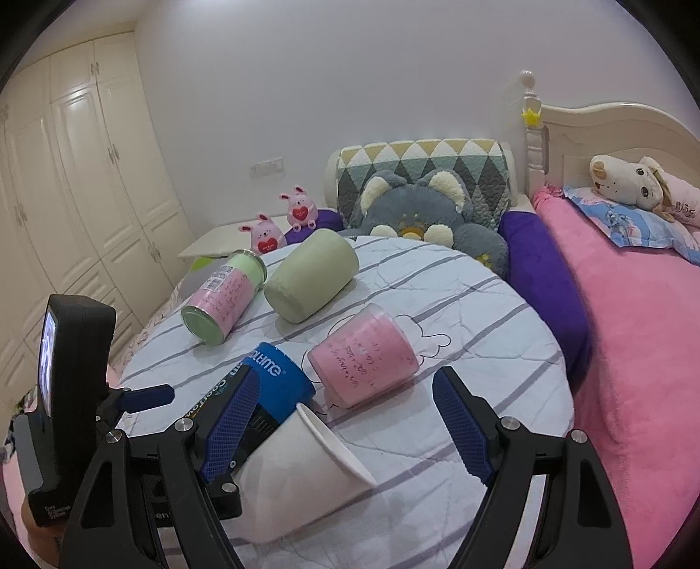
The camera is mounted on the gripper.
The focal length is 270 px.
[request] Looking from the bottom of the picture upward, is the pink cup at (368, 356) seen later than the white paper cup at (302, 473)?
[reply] Yes.
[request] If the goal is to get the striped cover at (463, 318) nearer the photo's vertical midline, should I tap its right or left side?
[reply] Right.
